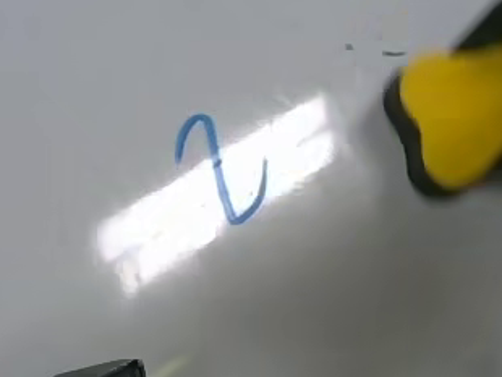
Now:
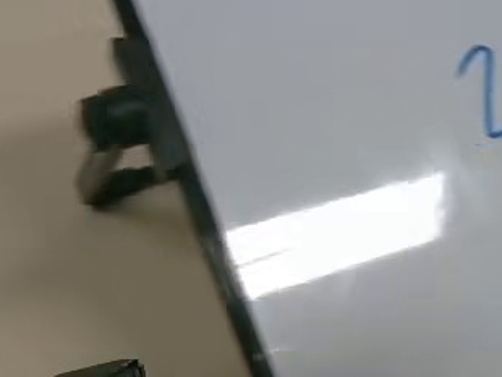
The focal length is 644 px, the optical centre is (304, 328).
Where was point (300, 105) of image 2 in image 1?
out of view
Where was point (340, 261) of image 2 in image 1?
out of view
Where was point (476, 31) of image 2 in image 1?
[193, 91]
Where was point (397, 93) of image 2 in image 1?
[111, 201]
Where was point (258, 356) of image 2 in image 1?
out of view
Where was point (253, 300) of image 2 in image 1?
out of view
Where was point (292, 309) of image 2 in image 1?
out of view
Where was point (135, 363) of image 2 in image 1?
on the gripper
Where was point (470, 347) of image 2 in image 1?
out of view
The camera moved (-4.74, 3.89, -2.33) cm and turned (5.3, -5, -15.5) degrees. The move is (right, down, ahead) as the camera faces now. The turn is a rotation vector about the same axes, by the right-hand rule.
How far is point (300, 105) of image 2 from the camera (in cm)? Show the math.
In image 1: out of view, so can't triangulate
Depth by eye ≈ 15.9 cm
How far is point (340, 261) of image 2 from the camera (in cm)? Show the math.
In image 1: out of view, so can't triangulate
Depth by eye ≈ 15.9 cm
